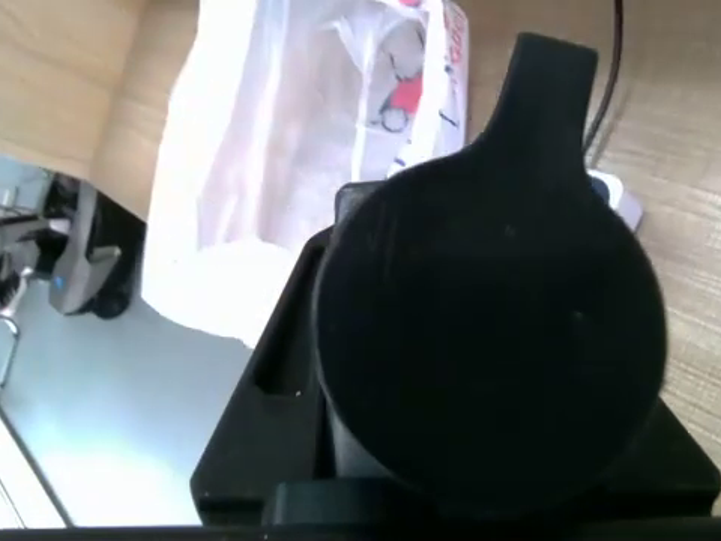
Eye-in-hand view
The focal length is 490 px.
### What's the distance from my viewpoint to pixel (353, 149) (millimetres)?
433 millimetres.

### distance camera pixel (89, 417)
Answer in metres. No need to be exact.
2.12 metres.

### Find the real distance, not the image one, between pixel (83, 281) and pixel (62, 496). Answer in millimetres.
1119 millimetres.

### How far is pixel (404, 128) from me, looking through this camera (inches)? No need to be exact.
16 inches.

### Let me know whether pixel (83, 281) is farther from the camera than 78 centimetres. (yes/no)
Yes.

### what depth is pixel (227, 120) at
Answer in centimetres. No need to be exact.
44 centimetres.

